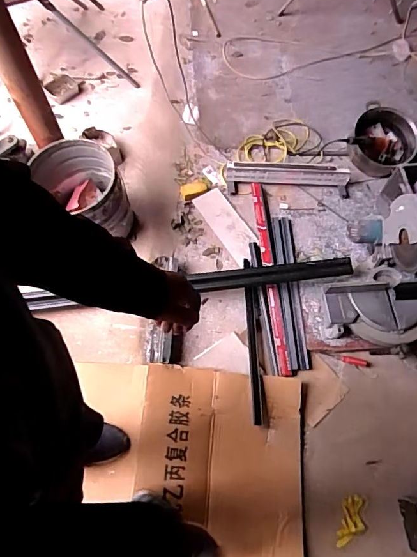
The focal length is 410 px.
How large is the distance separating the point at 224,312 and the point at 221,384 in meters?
0.25

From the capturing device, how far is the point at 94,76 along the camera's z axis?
5.930 feet

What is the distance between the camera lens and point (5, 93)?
1737mm

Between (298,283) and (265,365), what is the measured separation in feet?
1.04

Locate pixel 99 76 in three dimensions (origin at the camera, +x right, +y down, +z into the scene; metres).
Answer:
(-0.481, -0.897, 1.798)

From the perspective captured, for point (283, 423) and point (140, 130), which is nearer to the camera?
point (283, 423)

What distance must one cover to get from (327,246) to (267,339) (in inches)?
18.19

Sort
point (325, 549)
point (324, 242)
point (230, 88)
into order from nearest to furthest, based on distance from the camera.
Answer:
1. point (325, 549)
2. point (324, 242)
3. point (230, 88)

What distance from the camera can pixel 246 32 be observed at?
200.5 cm

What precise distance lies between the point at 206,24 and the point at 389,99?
0.98 meters

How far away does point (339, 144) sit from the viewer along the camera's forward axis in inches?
67.18

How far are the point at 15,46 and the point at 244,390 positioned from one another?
1.27 m

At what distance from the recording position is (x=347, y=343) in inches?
56.95

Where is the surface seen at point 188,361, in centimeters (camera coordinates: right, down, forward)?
(-6.7, 28.0, 142.6)

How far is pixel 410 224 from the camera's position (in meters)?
1.25

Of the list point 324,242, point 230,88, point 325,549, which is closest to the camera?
point 325,549

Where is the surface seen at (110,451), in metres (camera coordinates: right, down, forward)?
(-0.289, 0.510, 1.266)

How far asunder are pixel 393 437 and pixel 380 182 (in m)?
1.01

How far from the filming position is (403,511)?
1.27 m

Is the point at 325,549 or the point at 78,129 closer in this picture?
the point at 325,549

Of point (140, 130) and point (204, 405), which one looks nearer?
point (204, 405)

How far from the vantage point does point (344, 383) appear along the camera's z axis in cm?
142.9

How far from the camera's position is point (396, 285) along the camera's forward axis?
1450 millimetres
